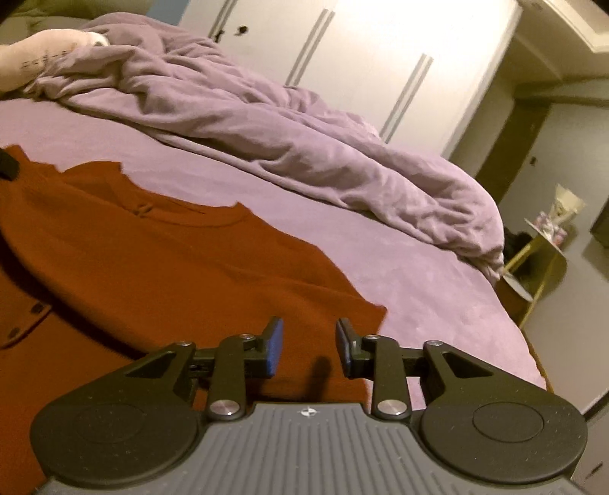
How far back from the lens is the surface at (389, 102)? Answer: Maybe 1805 millimetres.
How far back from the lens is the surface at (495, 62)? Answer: Maybe 1442 millimetres.
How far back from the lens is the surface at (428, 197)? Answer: Maybe 619 millimetres.
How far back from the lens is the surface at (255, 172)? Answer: Maybe 494 millimetres.
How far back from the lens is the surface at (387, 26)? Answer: Maybe 1522 millimetres.
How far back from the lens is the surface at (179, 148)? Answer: Maybe 480 millimetres.
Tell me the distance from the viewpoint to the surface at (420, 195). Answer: The surface at (420, 195) sits about 601 millimetres away.
